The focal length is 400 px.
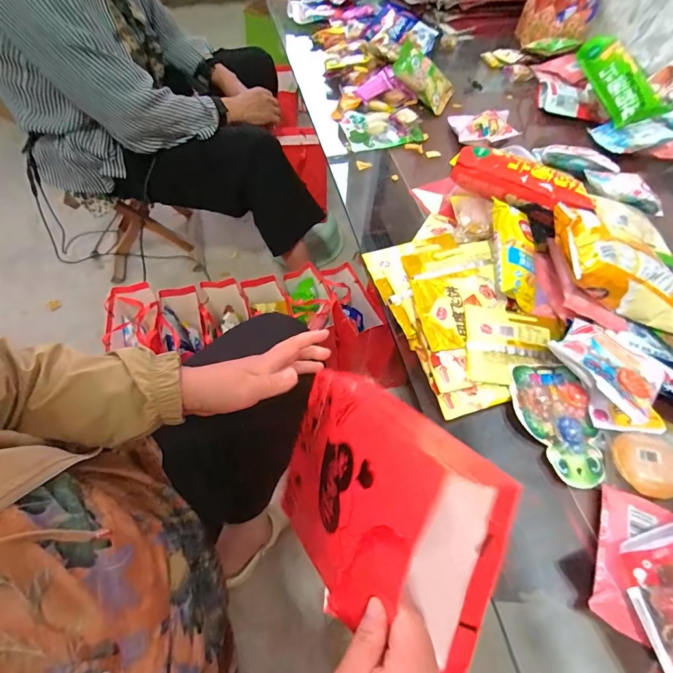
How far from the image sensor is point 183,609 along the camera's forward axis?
14.85 inches

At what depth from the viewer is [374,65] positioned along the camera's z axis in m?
0.906

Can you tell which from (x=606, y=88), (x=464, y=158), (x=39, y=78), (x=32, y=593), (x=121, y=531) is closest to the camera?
(x=32, y=593)

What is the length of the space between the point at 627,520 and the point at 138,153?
39.01 inches

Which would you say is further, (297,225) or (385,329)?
(297,225)

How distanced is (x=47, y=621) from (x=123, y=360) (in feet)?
0.754

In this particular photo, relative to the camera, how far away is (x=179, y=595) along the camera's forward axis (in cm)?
37.8

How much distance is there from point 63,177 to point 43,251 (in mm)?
529

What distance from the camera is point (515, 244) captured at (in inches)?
21.40

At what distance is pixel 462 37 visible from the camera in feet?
3.535

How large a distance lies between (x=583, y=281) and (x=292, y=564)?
72.9cm

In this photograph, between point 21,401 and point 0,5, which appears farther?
point 0,5

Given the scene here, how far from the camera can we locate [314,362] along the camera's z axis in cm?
51.7

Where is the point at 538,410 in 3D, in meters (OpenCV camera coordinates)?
(0.247, 0.089, 0.497)

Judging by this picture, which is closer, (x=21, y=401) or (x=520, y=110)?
(x=21, y=401)

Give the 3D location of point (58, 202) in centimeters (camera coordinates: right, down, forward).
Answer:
(-79.7, -38.6, 111.6)

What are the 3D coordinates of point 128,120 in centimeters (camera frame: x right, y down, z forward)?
(-40.4, -42.0, 75.3)

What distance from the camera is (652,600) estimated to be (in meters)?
0.382

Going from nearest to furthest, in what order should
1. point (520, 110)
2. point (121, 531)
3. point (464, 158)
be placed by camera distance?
point (121, 531) < point (464, 158) < point (520, 110)

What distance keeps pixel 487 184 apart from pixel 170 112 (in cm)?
60.8

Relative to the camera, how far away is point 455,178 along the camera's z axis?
64.6 cm

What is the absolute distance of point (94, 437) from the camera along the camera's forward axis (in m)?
0.392

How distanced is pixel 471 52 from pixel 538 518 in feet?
3.980
